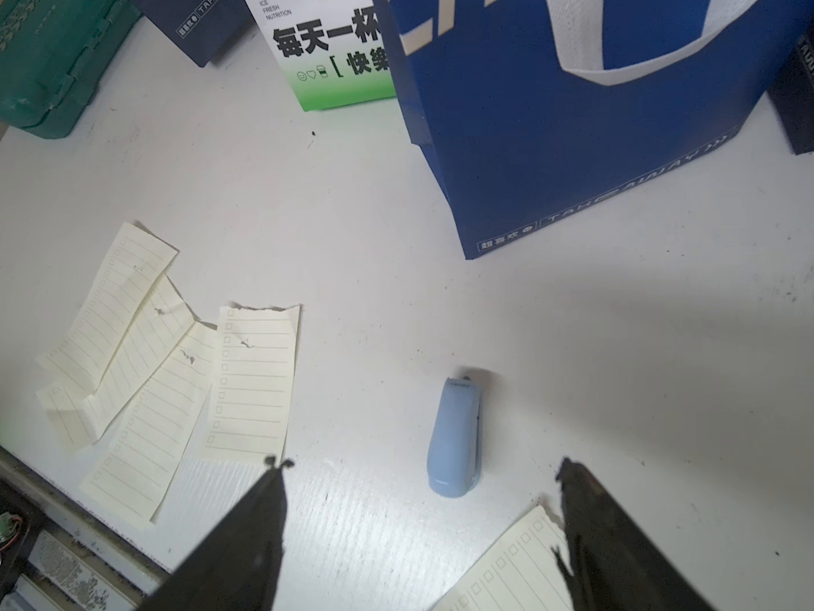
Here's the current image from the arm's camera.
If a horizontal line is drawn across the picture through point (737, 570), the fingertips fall above it.
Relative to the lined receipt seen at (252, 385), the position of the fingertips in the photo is lower.
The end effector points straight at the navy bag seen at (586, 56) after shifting 7 centimeters to the right and 9 centimeters up.
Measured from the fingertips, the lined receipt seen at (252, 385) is 24 centimeters away.
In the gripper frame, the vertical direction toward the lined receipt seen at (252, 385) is down.
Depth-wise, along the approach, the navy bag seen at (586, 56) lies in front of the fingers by 13 centimeters.
